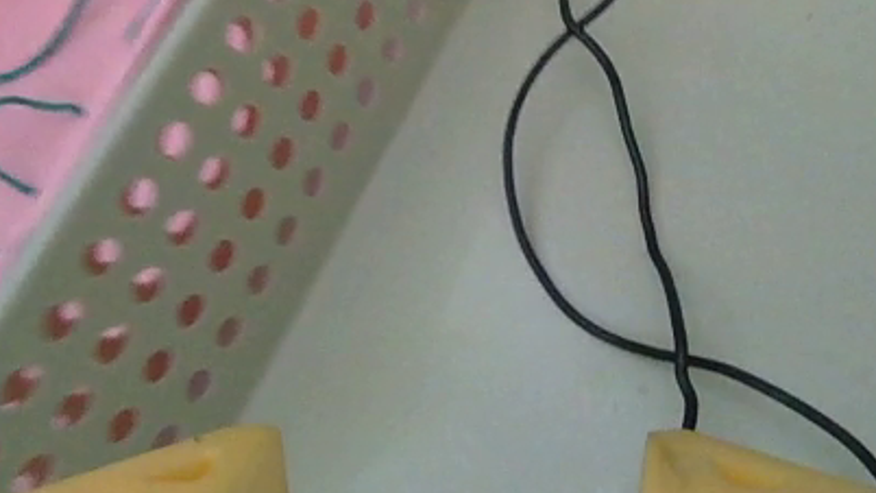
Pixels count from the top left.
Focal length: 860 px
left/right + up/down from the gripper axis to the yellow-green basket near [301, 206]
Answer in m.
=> 0.042 meters to the left, 0.041 meters down
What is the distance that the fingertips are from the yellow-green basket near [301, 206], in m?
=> 0.142 meters
